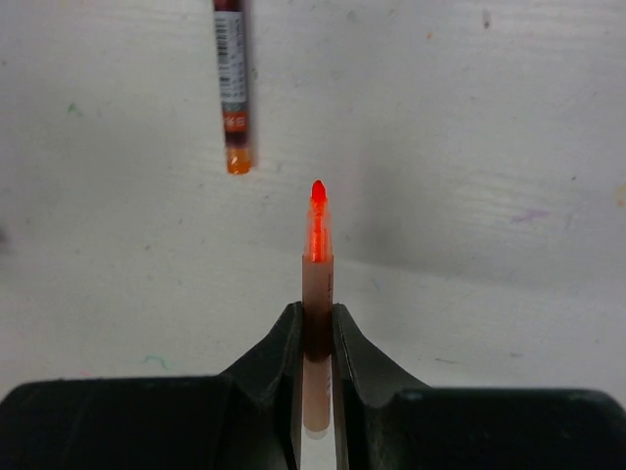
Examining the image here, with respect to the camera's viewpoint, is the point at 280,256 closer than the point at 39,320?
Yes

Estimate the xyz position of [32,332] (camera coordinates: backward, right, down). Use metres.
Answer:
(-0.241, -0.182, 0.058)

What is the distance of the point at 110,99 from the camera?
0.524ft

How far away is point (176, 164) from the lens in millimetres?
168

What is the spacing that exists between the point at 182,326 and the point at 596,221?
0.201 m

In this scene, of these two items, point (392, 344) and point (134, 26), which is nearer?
point (134, 26)

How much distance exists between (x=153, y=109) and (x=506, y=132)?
5.45 inches

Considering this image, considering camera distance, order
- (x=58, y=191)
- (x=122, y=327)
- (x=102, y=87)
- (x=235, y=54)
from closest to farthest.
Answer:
(x=235, y=54)
(x=102, y=87)
(x=58, y=191)
(x=122, y=327)

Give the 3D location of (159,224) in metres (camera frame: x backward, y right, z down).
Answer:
(-0.184, -0.077, -0.008)

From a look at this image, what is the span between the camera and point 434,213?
156 mm

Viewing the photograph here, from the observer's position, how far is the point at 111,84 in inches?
6.17

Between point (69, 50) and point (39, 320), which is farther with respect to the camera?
point (39, 320)

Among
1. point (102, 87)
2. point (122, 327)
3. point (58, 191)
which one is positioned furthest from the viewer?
point (122, 327)

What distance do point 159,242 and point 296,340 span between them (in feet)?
0.366

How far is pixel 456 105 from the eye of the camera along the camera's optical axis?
136 mm

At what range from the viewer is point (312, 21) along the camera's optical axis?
0.434 feet

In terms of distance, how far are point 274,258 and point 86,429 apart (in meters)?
0.150

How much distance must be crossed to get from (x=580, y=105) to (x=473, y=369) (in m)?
0.125

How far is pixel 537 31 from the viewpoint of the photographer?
122 millimetres

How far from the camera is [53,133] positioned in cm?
17.2

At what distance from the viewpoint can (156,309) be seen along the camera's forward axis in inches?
8.29

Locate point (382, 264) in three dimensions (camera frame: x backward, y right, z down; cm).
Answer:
(-17.1, 2.8, 1.0)

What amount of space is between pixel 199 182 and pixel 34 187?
3.54 inches
